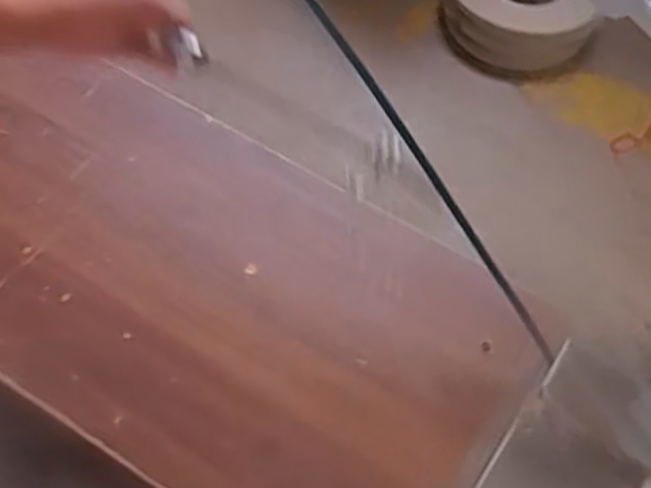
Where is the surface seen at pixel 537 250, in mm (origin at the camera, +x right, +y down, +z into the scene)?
(480, 15, 1829)

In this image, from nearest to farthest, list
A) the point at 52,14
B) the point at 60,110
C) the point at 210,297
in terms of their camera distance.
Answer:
1. the point at 52,14
2. the point at 210,297
3. the point at 60,110

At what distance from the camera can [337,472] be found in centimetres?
69.8

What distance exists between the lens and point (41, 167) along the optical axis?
0.86 m

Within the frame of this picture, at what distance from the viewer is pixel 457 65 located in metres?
2.12

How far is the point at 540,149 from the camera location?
76.70 inches

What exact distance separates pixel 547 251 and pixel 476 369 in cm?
114.7

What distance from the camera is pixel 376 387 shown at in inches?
29.18

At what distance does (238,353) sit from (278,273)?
90 millimetres

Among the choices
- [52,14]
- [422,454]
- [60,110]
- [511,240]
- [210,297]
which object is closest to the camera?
[52,14]

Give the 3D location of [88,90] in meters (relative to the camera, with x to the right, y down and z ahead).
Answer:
(-0.258, -0.168, 0.917)

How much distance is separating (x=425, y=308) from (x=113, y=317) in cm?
29.4

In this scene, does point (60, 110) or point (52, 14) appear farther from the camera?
point (60, 110)

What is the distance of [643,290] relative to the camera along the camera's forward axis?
173.7cm

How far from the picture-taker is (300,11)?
88.37 inches

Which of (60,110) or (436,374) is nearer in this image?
(436,374)

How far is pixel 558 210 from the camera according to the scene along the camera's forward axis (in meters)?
1.87

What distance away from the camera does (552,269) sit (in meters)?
1.79

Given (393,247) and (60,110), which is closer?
(393,247)

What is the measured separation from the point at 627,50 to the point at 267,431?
167.0 cm

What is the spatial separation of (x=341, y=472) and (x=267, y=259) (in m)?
0.22

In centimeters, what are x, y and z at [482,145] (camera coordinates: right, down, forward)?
(38.2, -23.7, 197.8)

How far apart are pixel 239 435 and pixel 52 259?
0.26 meters
